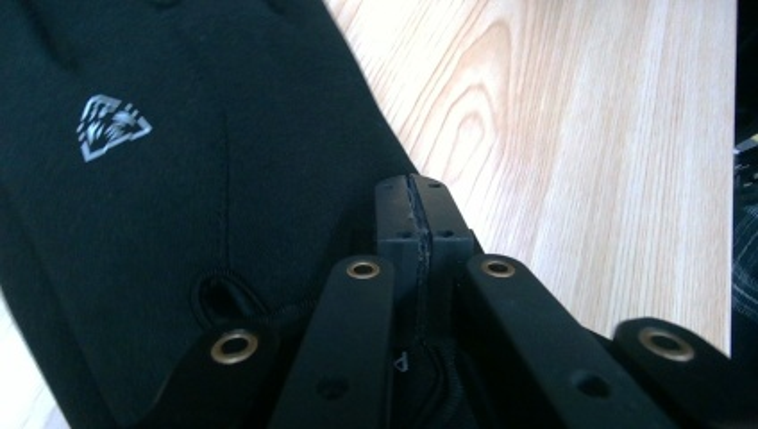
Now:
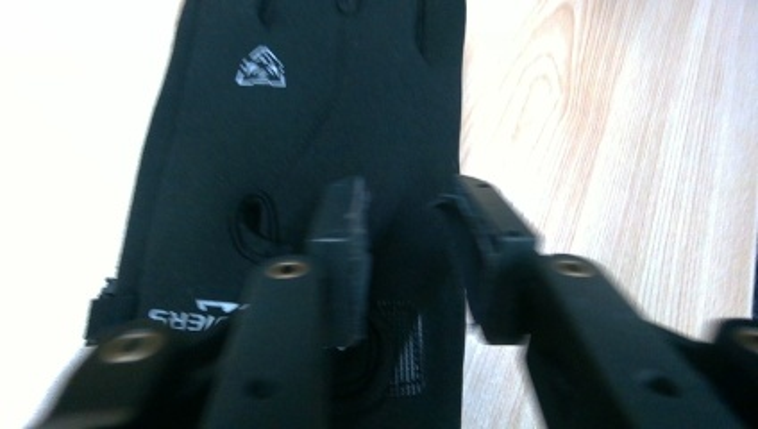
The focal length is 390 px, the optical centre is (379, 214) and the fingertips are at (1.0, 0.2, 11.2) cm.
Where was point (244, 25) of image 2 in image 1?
[40, 81]
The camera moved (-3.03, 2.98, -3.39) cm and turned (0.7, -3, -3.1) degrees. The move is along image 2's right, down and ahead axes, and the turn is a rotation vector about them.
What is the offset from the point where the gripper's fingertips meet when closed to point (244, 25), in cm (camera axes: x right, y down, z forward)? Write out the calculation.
Same point in image 1: (40, 81)
Lens distortion: small
With the camera's turn undone = (40, 81) rotated by (-0.7, 3, 3.1) degrees = (83, 75)
Shift in x = 83 - 244 = -161 px
Pixels from centre = 83 - 379 = -296 px
Depth = (focal length × move right - pixels from centre × move ahead) / shift = (390 × (-3.03) - (-296) × (-3.39)) / (-161) = (-1181.7 - 1003.44) / (-161) = -2185.14 / (-161) = 13.6 cm
Right of the camera = (x - centre x) × depth / focal length = (244 - 379) × 13.6 / 390 = -4.7 cm
Down from the camera = (y - centre y) × depth / focal length = (25 - 214) × 13.6 / 390 = -6.6 cm
From the fingertips = (right, down, depth) - fingertips = (-4.7, -6.6, 13.6) - (1.0, 0.2, 11.2) = (-5.7, -6.8, 2.4) cm
Between the fingers? no
